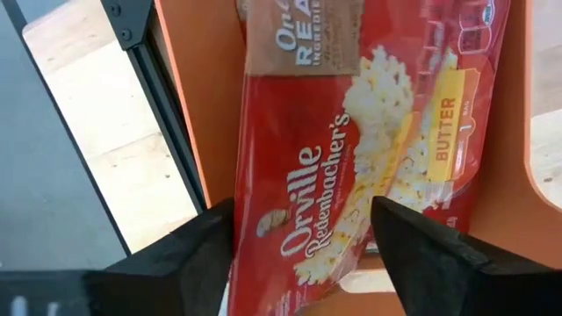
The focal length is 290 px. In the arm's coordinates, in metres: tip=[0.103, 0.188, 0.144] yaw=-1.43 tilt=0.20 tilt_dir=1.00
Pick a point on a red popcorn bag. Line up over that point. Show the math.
Red popcorn bag: at (352, 167)
Where the gripper would land: (309, 210)
Error right in the picture ≈ 0.017 m
Error up in the picture ≈ 0.013 m
Picture right, in the arm's axes = (cos(yaw), sin(yaw)) = (cos(-1.43), sin(-1.43)) = (0.140, -0.990)
Picture up, in the arm's axes = (-sin(yaw), cos(yaw)) = (0.990, 0.140)
Move = error right * picture right + error up * picture up = 0.017 * (0.140, -0.990) + 0.013 * (0.990, 0.140) = (0.015, -0.015) m
Target = tip + move = (0.103, 0.188) + (0.015, -0.015) = (0.118, 0.173) m
Length of the move = sqrt(0.015^2 + (-0.015)^2) = 0.021 m
Lined up already (within 0.02 m)? 0.021 >= 0.02, so no
